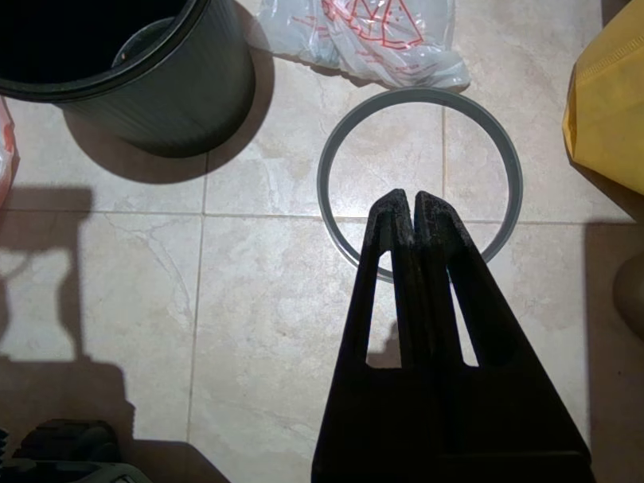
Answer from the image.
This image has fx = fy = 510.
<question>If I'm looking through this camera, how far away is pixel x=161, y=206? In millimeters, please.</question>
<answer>674 mm</answer>
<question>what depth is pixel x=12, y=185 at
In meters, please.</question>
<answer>0.697 m</answer>
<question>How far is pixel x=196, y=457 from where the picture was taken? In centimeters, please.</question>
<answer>63.6 cm</answer>
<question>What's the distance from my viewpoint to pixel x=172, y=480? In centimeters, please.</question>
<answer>63.6 cm</answer>
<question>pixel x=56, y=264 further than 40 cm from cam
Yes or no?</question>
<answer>yes</answer>
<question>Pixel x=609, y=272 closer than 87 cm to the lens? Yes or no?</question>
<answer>yes</answer>
